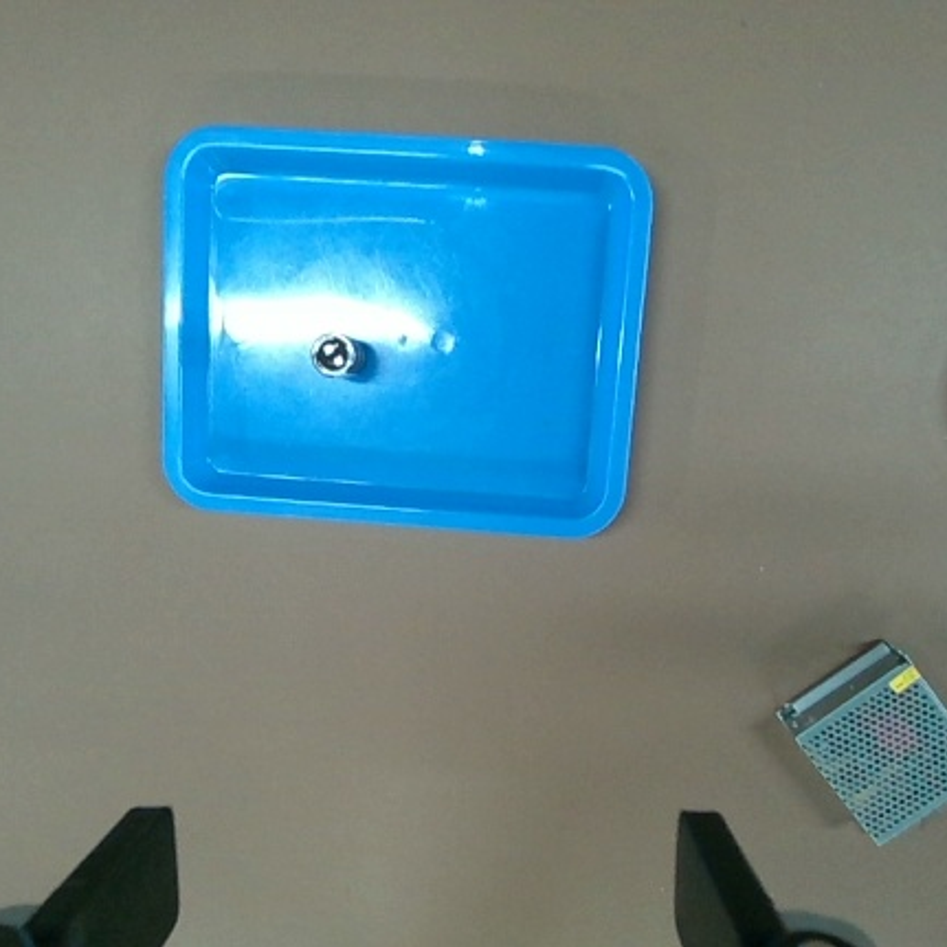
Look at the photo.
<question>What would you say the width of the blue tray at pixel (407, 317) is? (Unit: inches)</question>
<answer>Something like 13.0 inches.</answer>
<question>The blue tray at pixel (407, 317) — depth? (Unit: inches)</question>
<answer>About 24.3 inches.</answer>
